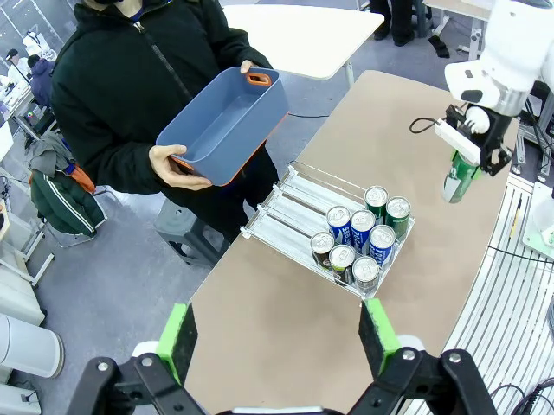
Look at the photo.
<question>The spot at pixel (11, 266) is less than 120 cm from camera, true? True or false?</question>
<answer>false</answer>
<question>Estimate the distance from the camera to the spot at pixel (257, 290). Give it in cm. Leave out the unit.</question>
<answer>75.7</answer>
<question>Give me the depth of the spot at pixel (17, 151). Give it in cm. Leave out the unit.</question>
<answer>385.0</answer>
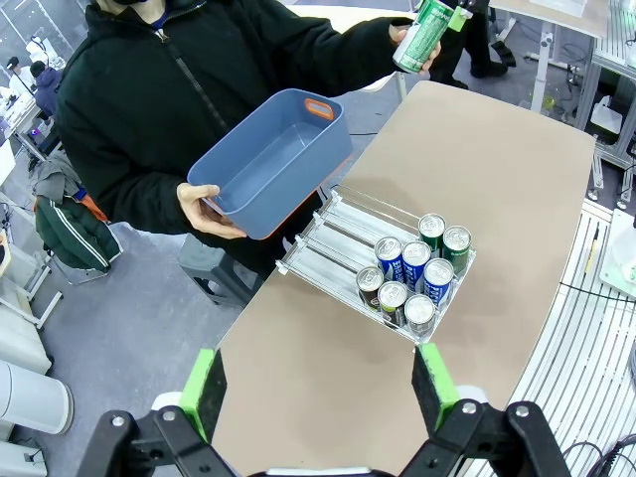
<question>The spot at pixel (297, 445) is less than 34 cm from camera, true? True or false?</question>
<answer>false</answer>
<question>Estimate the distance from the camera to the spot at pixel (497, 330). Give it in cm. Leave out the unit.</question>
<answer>64.1</answer>
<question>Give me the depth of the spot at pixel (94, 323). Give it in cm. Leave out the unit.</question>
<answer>206.4</answer>
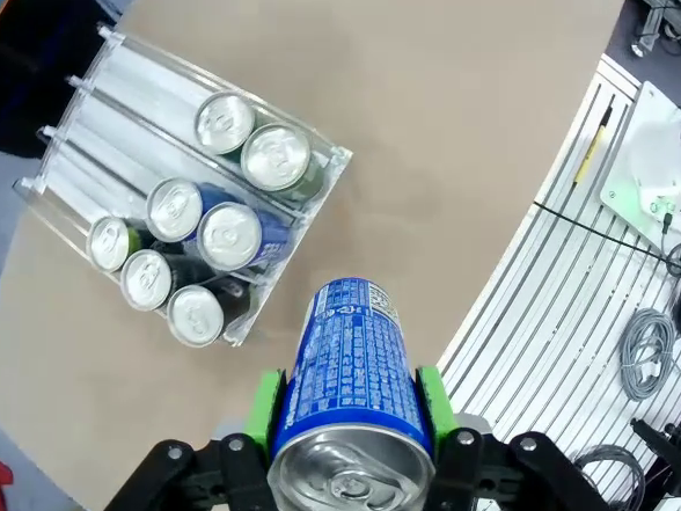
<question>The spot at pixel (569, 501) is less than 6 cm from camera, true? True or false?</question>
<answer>false</answer>
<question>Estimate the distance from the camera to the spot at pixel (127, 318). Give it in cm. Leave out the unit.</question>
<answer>47.3</answer>
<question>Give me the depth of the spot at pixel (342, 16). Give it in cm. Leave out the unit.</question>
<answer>43.9</answer>
